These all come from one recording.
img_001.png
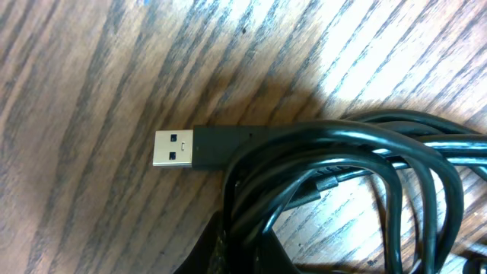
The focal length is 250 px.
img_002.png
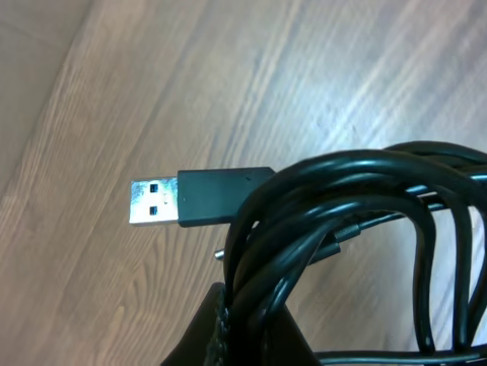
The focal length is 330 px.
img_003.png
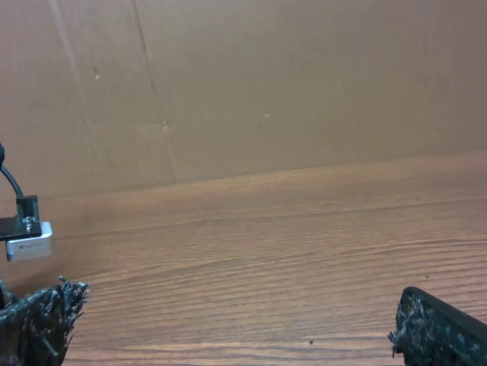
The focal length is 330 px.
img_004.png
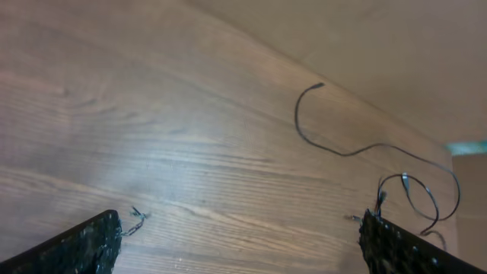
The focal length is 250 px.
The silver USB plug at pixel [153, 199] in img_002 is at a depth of 8.3 cm.
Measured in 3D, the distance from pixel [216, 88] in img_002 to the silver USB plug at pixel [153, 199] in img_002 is 34.0 cm.
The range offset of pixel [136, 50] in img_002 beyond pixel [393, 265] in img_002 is 8.9 cm.
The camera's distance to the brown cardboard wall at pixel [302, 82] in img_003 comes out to 56.8 cm.
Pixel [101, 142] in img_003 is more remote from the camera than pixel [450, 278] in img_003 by 30.0 cm.
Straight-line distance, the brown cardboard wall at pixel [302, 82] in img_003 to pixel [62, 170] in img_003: 50.2 cm.
